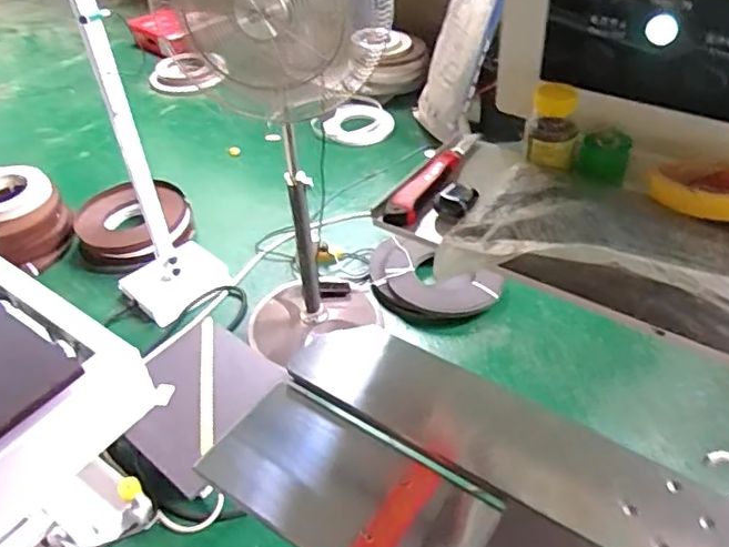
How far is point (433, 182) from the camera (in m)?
0.77
